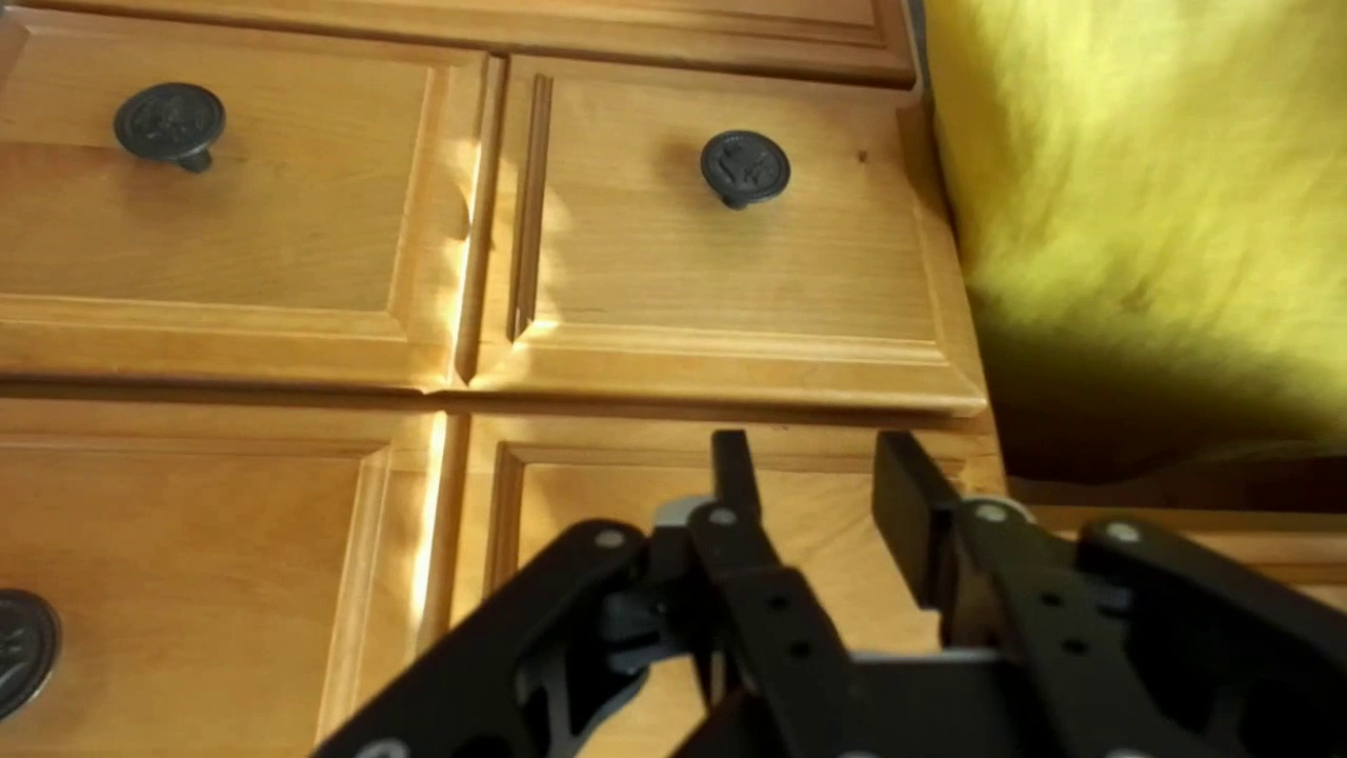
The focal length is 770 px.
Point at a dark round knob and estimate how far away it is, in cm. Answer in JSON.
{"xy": [745, 162], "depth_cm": 26.1}
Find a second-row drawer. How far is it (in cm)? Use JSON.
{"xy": [726, 273], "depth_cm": 26.5}
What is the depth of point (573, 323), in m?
0.250
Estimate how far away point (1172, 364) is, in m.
0.321
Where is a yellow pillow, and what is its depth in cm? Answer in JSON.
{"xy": [1147, 242], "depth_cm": 26.3}
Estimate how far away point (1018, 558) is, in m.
0.109
